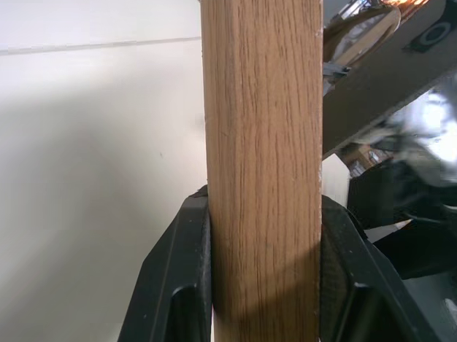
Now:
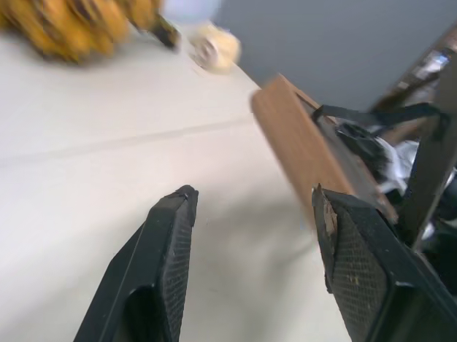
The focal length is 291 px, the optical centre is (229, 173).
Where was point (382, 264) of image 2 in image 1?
on the gripper
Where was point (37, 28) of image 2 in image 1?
out of view
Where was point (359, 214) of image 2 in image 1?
on the gripper
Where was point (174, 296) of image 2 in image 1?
on the gripper
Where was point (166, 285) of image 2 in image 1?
on the gripper
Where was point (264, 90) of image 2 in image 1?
out of view
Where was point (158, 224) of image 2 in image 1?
on the gripper
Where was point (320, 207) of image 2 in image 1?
on the gripper
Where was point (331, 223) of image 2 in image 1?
on the gripper
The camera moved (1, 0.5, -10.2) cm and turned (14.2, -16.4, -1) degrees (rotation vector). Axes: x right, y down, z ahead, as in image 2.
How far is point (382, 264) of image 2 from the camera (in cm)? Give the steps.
Match in image 1: it moves with the camera, so can't triangulate
Estimated depth: about 6.0 cm
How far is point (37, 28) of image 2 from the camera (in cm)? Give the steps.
Match in image 1: out of view, so can't triangulate
Estimated depth: about 36.5 cm
